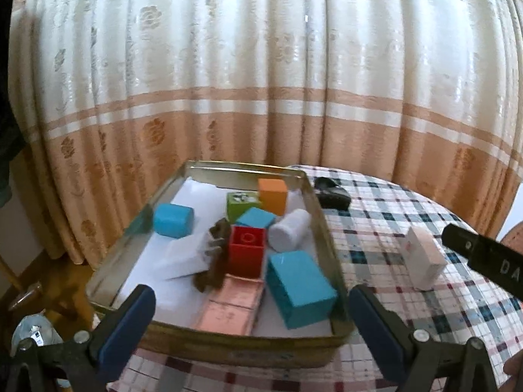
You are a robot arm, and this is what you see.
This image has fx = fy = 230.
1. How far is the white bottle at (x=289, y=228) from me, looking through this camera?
243 millimetres
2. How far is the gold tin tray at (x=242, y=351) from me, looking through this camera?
134 millimetres
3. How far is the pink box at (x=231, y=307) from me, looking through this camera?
170 millimetres
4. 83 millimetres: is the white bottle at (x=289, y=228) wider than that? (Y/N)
N
